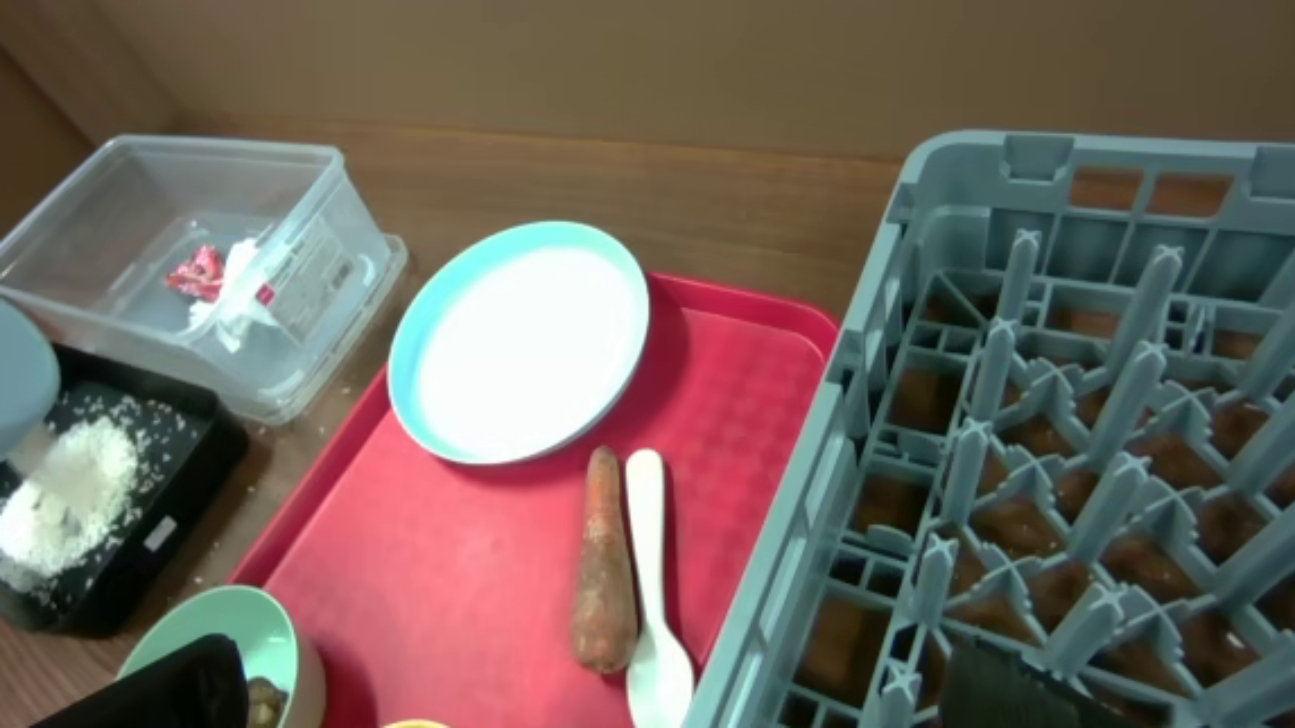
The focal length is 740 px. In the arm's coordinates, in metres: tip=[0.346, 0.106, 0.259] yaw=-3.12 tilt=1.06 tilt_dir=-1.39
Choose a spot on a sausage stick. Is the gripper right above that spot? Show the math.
Sausage stick: at (602, 593)
Spot straight below the gripper: below the image
Offset right in the image ≈ -0.063 m
Offset up in the image ≈ 0.106 m
Image right, in the arm's axes = (cos(yaw), sin(yaw)) = (cos(-3.12), sin(-3.12)) = (-1.000, -0.022)
Image up, in the arm's axes = (-sin(yaw), cos(yaw)) = (0.022, -1.000)
Move = offset right × image right + offset up × image up = -0.063 × (-1.000, -0.022) + 0.106 × (0.022, -1.000) = (0.065, -0.105) m
New position = tip + move = (0.346, 0.106) + (0.065, -0.105) = (0.411, 0.001) m
Length of the move = √(0.065² + (-0.105)²) = 0.123 m
Lined up (within 0.02 m)? 0.123 ≥ 0.02, so no
